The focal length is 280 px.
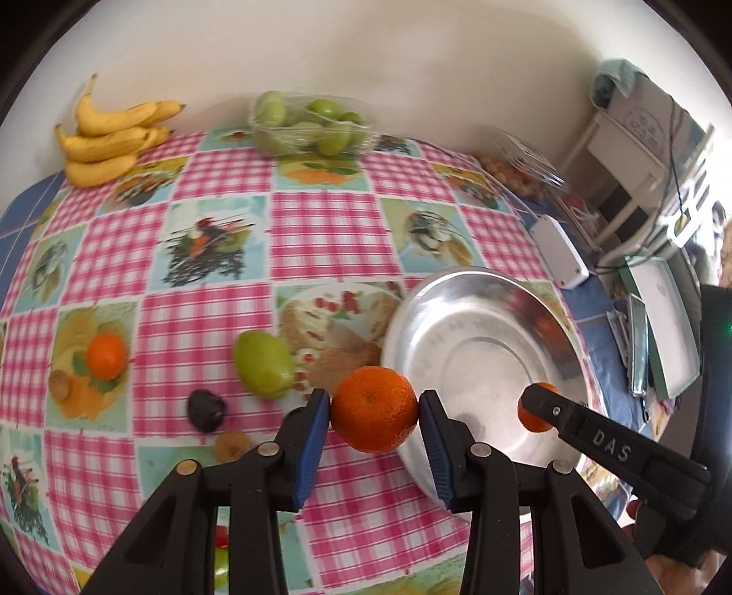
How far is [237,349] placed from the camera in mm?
168

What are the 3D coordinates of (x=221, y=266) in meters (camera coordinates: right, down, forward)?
(-0.132, -0.050, 0.220)

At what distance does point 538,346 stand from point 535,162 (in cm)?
34.3

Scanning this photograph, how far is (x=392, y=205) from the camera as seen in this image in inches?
12.32

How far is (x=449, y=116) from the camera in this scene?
40.0 centimetres

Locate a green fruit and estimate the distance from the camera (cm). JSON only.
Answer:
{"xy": [263, 364], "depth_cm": 16.2}

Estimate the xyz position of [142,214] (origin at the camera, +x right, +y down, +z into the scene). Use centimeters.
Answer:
(-25.4, -12.1, 21.9)

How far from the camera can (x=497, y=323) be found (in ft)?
0.886

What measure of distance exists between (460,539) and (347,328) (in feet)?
0.645

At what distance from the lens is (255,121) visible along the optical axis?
260 mm

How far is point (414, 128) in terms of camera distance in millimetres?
414

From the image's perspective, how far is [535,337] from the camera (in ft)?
0.884

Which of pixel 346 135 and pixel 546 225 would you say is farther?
pixel 546 225

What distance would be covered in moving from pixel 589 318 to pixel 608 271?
0.128 m

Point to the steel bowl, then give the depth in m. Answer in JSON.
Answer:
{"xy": [481, 339], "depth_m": 0.257}

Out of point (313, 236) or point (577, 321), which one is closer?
point (313, 236)

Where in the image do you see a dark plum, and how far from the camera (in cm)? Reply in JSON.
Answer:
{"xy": [206, 408], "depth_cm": 14.9}

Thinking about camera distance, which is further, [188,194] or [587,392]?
[188,194]

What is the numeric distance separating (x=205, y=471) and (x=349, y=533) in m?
0.133

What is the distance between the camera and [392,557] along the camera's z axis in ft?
0.484
